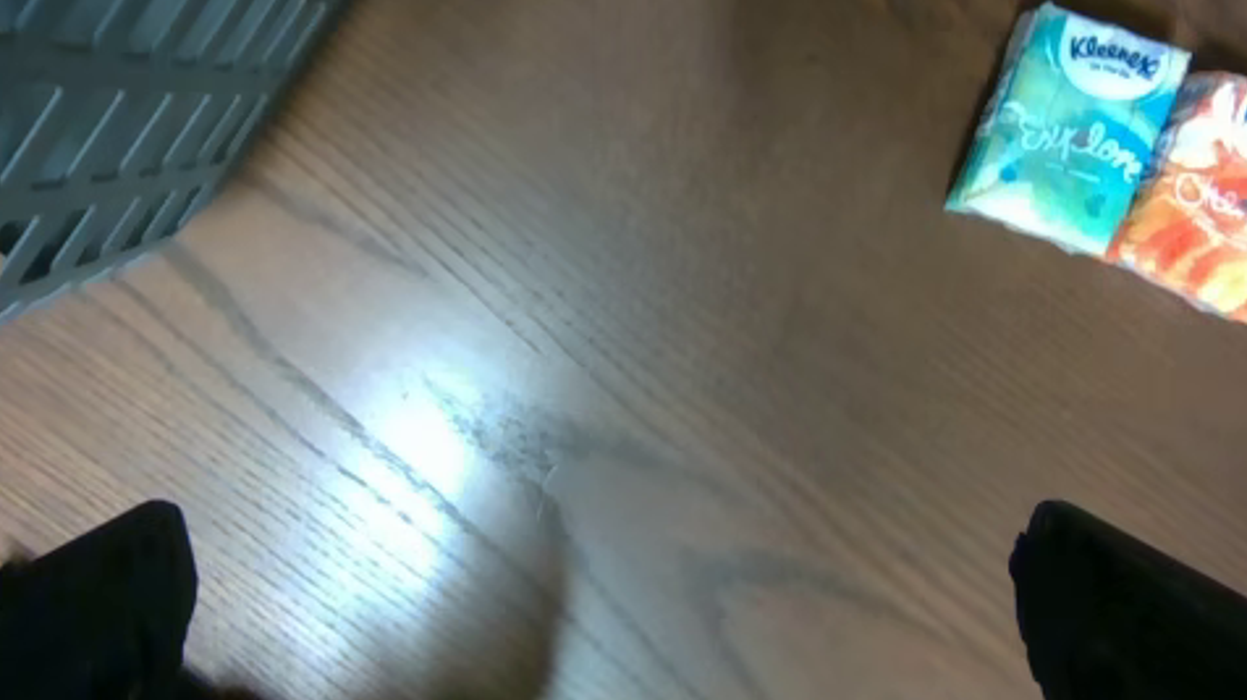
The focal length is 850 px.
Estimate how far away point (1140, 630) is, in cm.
7.4
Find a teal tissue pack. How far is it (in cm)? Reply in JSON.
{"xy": [1051, 176], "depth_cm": 28.4}
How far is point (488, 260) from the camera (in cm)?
33.1
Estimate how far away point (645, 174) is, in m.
0.324
